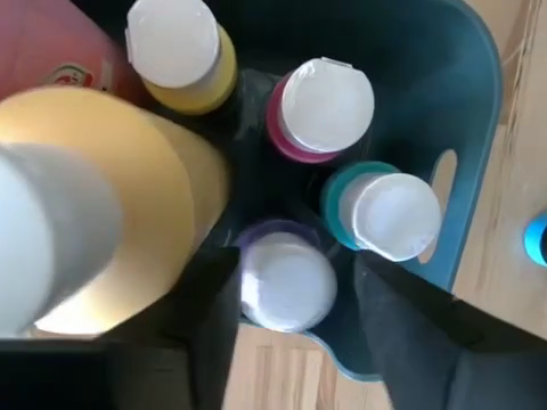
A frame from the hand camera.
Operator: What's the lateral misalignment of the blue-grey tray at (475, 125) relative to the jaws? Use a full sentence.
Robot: For the fingers to line up with the blue-grey tray at (475, 125), the hand should shift 6.6 centimeters to the right.
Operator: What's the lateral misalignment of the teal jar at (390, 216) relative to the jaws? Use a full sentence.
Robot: For the fingers to line up with the teal jar at (390, 216), the hand should shift 2.7 centimeters to the right.
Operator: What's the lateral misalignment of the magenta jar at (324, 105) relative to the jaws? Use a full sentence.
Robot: For the fingers to line up with the magenta jar at (324, 105), the hand should shift 0.6 centimeters to the right.
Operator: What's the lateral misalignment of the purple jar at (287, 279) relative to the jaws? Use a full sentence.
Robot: For the fingers to line up with the purple jar at (287, 279), the hand should shift 0.4 centimeters to the left.
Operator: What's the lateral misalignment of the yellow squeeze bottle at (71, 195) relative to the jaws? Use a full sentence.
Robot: For the fingers to line up with the yellow squeeze bottle at (71, 195), the hand should shift 3.7 centimeters to the left.
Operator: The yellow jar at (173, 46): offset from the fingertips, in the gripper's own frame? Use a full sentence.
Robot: In the end effector's own frame, reaching the yellow jar at (173, 46) takes a move of 3.6 centimeters to the left, 6.3 centimeters up and 1.6 centimeters forward.
